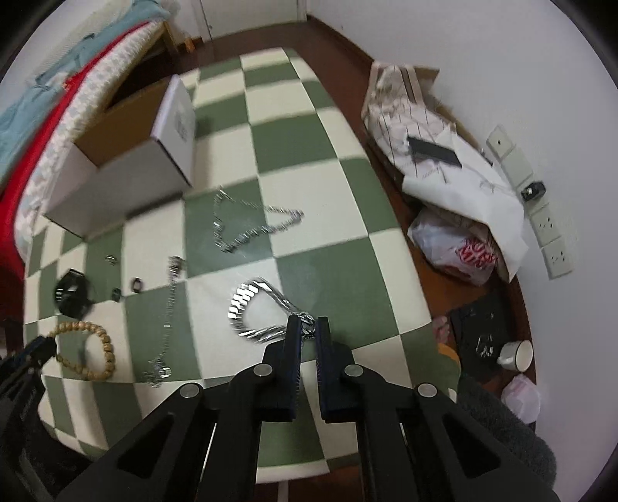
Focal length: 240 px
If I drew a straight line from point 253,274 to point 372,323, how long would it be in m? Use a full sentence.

The distance separating point 253,274 and point 372,323 is roughly 0.094 m.

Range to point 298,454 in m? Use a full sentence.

Looking through the camera, point 298,454 is about 0.133 m away.

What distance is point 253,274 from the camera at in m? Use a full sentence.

The estimated depth of point 253,274 from the camera is 0.174 m.

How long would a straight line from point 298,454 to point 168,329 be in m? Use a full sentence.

The distance from point 298,454 to point 168,329 is 0.139 m.

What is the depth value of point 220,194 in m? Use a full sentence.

The distance from the camera to point 220,194 is 0.196 m.

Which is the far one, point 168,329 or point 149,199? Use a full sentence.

Of point 168,329 and point 149,199, the one sitting further away is point 149,199.

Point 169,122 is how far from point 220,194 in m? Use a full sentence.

The distance separating point 220,194 and point 169,122 is roughly 0.084 m.

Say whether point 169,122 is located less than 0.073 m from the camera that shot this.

No

